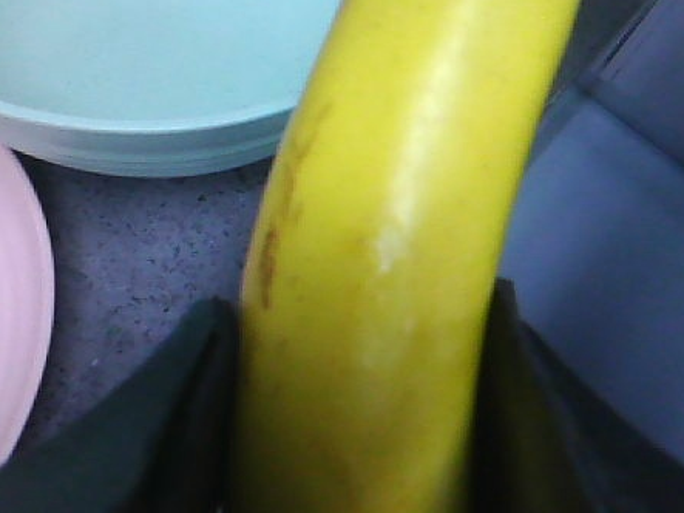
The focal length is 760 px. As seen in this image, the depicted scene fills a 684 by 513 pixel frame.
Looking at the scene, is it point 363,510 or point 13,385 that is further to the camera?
point 13,385

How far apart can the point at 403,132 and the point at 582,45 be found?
0.825 ft

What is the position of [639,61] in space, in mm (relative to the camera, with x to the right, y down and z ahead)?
(130, -85, 323)

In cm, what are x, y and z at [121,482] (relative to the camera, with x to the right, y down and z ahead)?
(-2.1, 2.1, 7.5)

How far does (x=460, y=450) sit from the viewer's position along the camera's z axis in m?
0.111

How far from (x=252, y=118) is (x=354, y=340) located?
9.9 cm

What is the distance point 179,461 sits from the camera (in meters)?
0.090

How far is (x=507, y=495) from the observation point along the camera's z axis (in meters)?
0.102

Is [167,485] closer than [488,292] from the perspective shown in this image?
Yes

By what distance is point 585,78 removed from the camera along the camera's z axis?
1.036 feet

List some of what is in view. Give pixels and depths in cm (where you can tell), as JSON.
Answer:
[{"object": "banana", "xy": [400, 214], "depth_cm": 10.2}, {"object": "grey-blue ledge", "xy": [677, 246]}]

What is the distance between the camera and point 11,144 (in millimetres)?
199

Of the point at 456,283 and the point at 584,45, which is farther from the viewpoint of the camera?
the point at 584,45

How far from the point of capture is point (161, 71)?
11.08 inches

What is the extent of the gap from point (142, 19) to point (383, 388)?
230 millimetres

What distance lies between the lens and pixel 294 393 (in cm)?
10.6

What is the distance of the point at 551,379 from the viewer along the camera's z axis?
0.097 meters

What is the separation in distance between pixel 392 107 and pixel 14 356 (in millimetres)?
177
